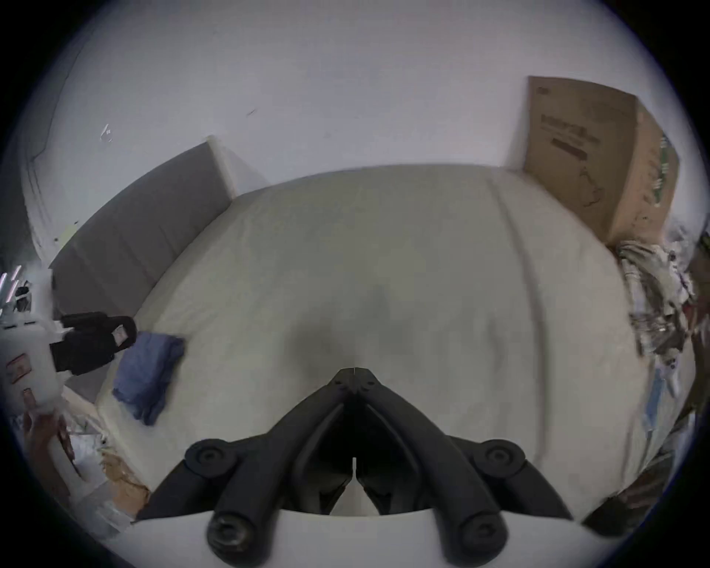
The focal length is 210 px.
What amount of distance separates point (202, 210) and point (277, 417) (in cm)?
94.7

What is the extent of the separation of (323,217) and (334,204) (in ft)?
0.256

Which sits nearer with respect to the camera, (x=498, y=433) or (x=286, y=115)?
(x=498, y=433)

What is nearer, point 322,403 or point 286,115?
point 322,403

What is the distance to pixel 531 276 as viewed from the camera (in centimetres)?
30.1

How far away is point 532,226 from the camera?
39.7 centimetres

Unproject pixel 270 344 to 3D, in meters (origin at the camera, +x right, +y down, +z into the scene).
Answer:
(-0.130, 0.093, 0.299)

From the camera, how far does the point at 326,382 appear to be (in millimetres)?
249

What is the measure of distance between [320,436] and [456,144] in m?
1.037

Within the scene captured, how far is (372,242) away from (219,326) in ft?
1.141

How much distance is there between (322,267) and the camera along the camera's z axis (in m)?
0.401

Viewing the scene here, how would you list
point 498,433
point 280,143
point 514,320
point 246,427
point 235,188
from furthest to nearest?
point 235,188 > point 280,143 > point 514,320 > point 246,427 > point 498,433

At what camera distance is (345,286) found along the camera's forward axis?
359 mm

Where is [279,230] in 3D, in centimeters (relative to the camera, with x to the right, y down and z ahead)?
(-20.8, -14.7, 54.2)

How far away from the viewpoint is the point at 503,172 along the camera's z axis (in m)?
0.677

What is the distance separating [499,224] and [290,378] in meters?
0.539

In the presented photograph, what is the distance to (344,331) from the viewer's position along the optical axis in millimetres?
298

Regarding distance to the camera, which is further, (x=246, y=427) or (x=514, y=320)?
(x=514, y=320)

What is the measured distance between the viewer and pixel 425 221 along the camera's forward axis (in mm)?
459

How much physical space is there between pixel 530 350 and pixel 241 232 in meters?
0.764

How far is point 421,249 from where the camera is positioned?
1.293ft

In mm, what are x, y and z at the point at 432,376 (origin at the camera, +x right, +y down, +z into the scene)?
(96, 113, 232)

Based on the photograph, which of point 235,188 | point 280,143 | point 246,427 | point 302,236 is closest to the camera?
point 246,427
